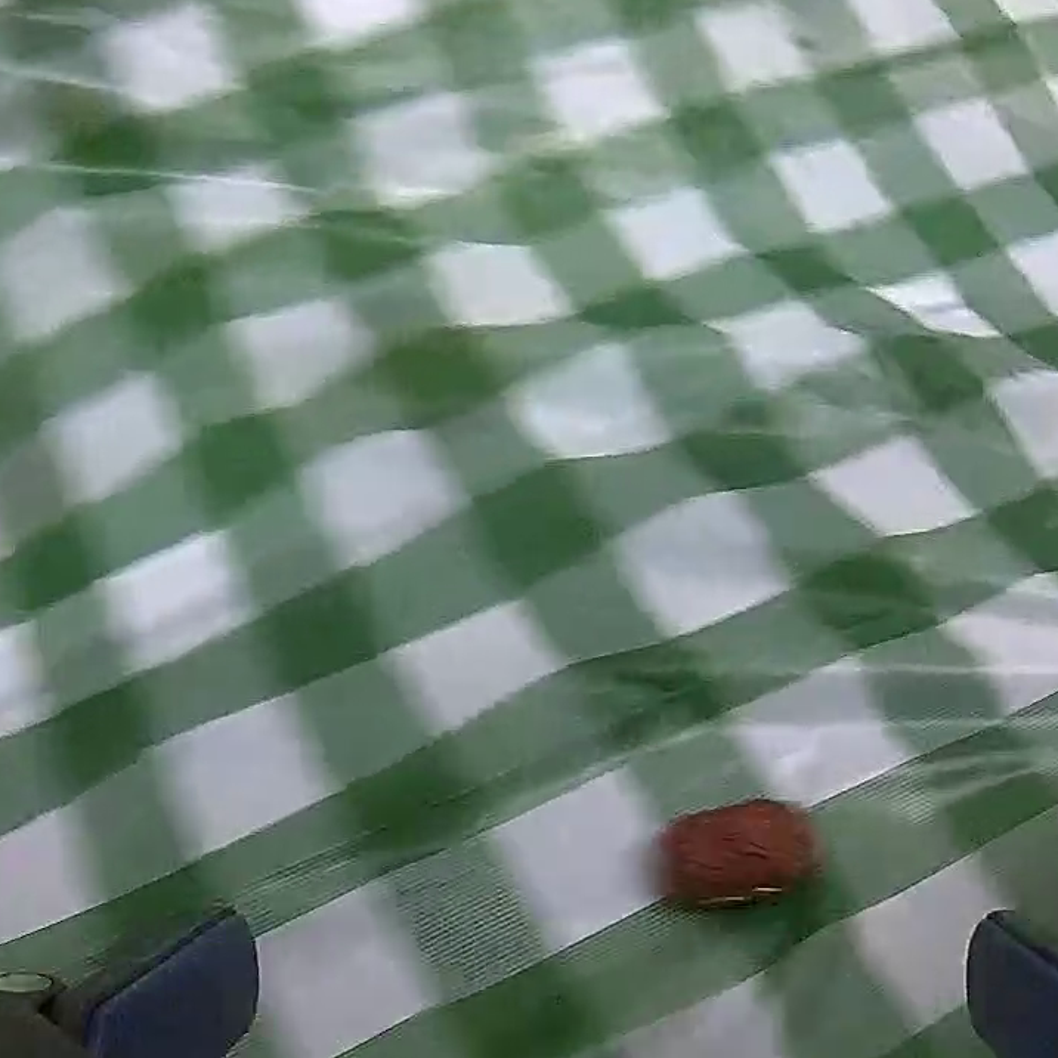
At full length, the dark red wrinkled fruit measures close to four centimetres.
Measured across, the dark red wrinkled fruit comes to two centimetres.
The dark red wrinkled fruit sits twenty-three centimetres from the camera.
